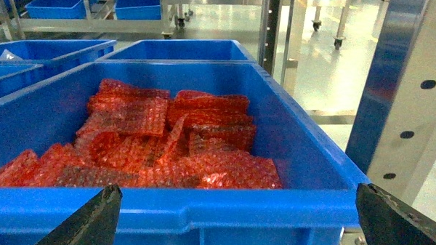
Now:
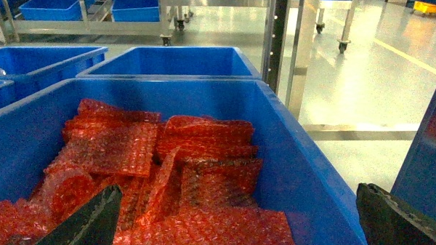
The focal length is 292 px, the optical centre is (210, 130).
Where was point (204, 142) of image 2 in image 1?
[207, 112]
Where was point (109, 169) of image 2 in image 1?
[130, 130]
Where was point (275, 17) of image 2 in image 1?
[269, 12]
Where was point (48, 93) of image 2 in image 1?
[76, 71]
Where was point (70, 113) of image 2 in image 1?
[92, 90]
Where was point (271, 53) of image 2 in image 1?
[266, 44]
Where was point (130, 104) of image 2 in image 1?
[143, 84]
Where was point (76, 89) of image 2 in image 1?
[97, 71]
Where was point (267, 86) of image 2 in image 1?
[261, 68]
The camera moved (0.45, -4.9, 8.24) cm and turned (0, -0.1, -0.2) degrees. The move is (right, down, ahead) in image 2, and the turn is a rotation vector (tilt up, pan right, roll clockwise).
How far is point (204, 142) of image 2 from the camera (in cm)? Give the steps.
In image 1: (207, 112)
Lens distortion: small
With the camera's turn undone = (207, 112) rotated by (0, 0.1, 0.2) degrees = (208, 112)
Parallax in y = 112 - 142 = -30 px
Pixels from centre = 112 - 130 = -18 px
Depth = (focal length * move down - pixels from centre * move ahead) / parallax = (292 * (-4.9) - (-18) * 8.24) / (-30) = (-1430.8 - (-148.32)) / (-30) = -1282.48 / (-30) = 42.7 cm
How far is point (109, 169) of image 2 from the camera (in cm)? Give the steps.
In image 1: (130, 130)
Lens distortion: small
With the camera's turn undone = (130, 130) rotated by (0, 0.1, 0.2) degrees = (131, 130)
Parallax in y = 130 - 169 = -39 px
Pixels from centre = 130 - 130 = 0 px
Depth = (focal length * move down - pixels from centre * move ahead) / parallax = (292 * (-4.9) - 0 * 8.24) / (-39) = (-1430.8 - 0) / (-39) = -1430.8 / (-39) = 36.7 cm
